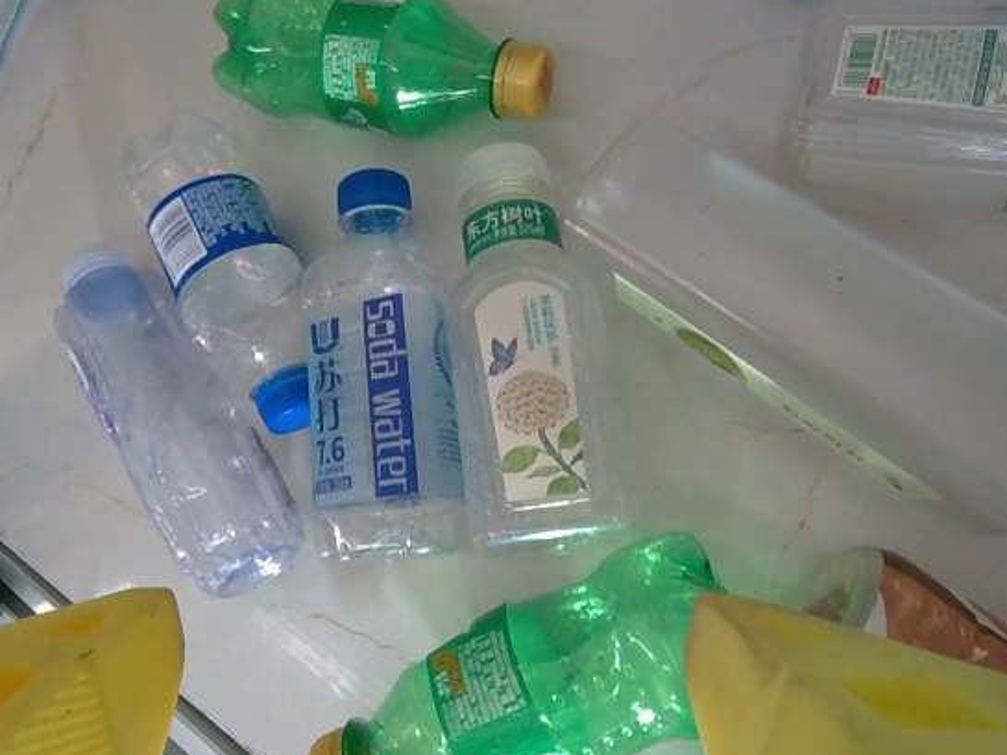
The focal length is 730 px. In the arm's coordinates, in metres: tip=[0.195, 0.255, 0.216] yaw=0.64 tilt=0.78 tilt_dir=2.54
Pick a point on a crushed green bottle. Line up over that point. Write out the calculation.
Crushed green bottle: pixel (579, 663)
Where the gripper would land: (579, 588)
Error right in the image ≈ 0.000 m
Error up in the image ≈ -0.021 m
Image right, in the arm's axes = (cos(yaw), sin(yaw)) = (cos(0.64), sin(0.64)) = (0.802, 0.597)
Image up, in the arm's axes = (-sin(yaw), cos(yaw)) = (-0.597, 0.802)
Move = error right × image right + error up × image up = 0.000 × (0.802, 0.597) + (-0.021) × (-0.597, 0.802) = (0.013, -0.017) m
Target = tip + move = (0.195, 0.255) + (0.013, -0.017) = (0.208, 0.238) m
Length of the move = √(0.013² + (-0.017)²) = 0.021 m
Lined up before the move (within 0.02 m)? 0.021 ≥ 0.02, so no
